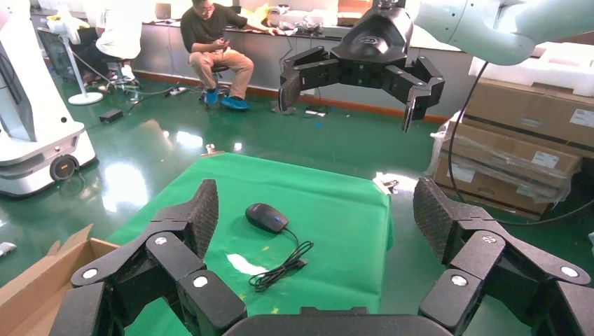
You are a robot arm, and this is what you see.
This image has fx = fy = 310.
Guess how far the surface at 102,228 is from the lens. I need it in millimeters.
1709 mm
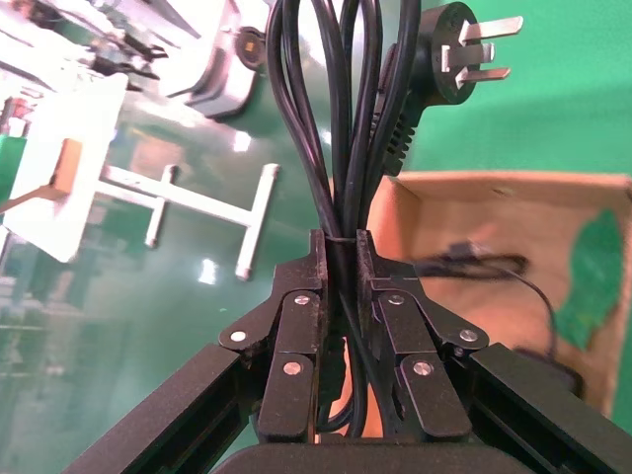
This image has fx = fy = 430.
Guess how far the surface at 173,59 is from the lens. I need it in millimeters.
1950 mm
